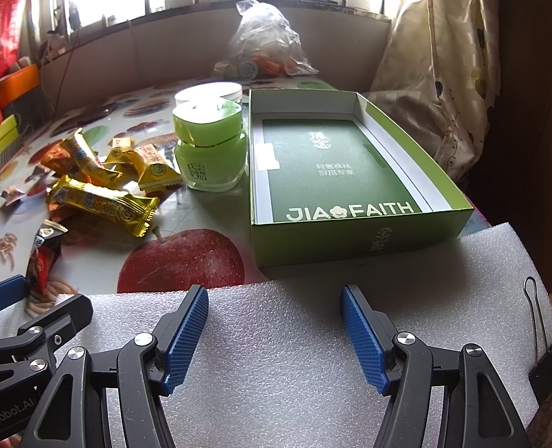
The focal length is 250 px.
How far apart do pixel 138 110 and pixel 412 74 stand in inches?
28.67

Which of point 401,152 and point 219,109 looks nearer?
point 219,109

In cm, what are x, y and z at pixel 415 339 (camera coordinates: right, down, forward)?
(4.8, 3.9, 6.9)

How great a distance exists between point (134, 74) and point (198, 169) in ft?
2.008

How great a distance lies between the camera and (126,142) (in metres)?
0.236

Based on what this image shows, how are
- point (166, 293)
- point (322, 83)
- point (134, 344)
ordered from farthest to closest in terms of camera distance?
point (322, 83)
point (166, 293)
point (134, 344)

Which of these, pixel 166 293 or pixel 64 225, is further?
pixel 64 225

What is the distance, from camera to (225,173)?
18.3 centimetres

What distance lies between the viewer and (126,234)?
162 mm

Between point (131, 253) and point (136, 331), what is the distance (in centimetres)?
6.3

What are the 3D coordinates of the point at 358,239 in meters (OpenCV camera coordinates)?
(0.046, 0.009, 0.133)

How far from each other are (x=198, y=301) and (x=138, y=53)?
722mm

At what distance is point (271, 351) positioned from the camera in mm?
105

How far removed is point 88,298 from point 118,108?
18.90 inches

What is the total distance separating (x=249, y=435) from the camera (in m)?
0.075

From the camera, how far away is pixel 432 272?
133 mm

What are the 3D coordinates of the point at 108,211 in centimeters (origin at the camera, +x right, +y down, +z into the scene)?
(-12.4, -0.9, 15.5)

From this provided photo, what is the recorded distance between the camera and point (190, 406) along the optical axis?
3.27 inches

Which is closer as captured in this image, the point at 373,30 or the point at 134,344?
the point at 134,344

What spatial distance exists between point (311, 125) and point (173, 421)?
0.305 meters

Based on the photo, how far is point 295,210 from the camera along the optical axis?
7.00 inches

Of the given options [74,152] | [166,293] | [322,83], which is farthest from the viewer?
[322,83]

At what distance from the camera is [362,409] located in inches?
3.25
